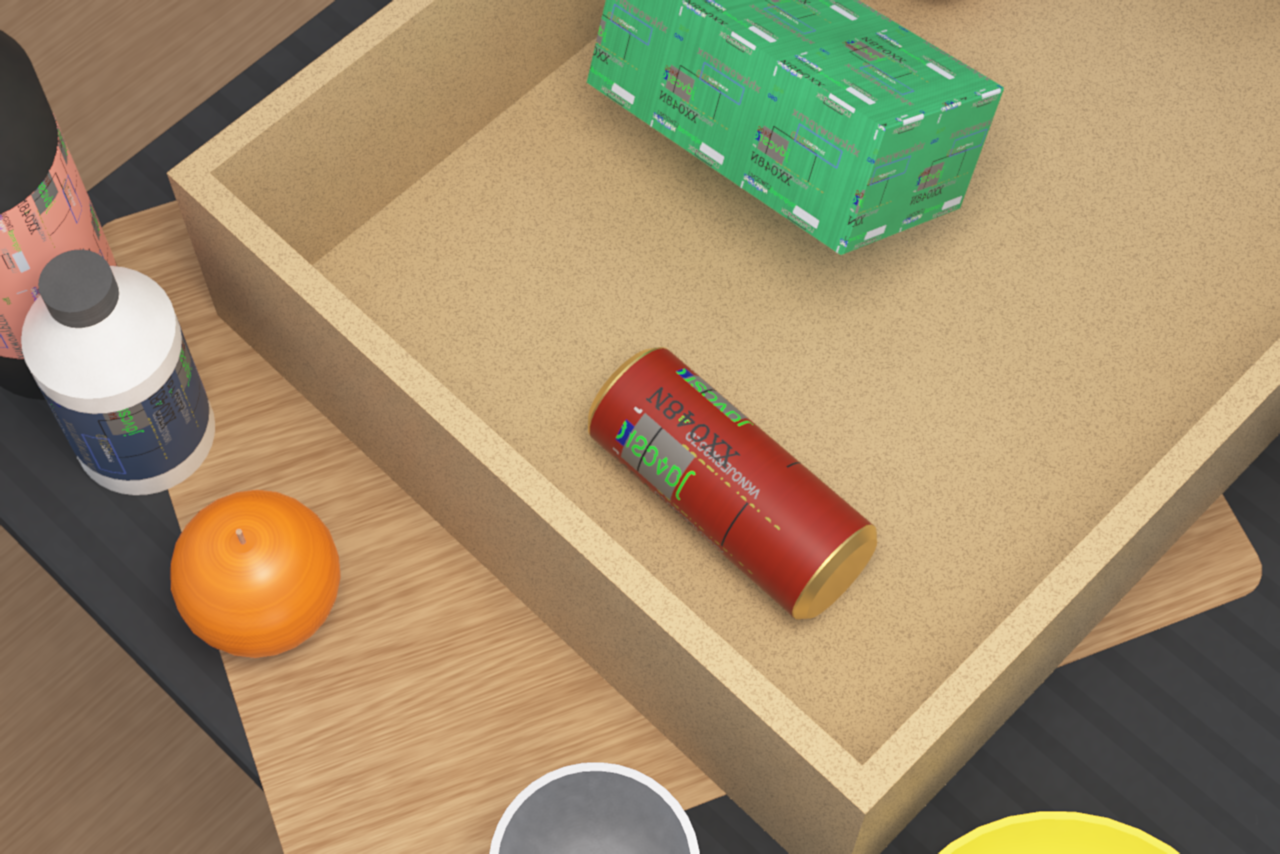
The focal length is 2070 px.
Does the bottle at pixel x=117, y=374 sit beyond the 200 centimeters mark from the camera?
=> no
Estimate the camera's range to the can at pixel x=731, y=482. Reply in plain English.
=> The range from the camera to the can at pixel x=731, y=482 is 89.2 centimeters.
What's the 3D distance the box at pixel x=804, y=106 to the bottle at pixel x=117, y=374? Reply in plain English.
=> As the crow flies, the box at pixel x=804, y=106 to the bottle at pixel x=117, y=374 is 31.0 centimeters.
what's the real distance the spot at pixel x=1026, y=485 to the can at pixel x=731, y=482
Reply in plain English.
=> distance from the spot at pixel x=1026, y=485 to the can at pixel x=731, y=482 is roughly 14.9 centimeters
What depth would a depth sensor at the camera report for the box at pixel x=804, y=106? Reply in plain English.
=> Relative to the camera, the box at pixel x=804, y=106 sits at a depth of 88.3 centimeters.
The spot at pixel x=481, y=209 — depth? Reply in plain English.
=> The camera depth at the spot at pixel x=481, y=209 is 101.7 centimeters.
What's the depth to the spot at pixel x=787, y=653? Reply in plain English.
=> The z-distance from the camera to the spot at pixel x=787, y=653 is 91.1 centimeters.
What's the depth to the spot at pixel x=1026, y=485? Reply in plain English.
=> The camera depth at the spot at pixel x=1026, y=485 is 94.8 centimeters.
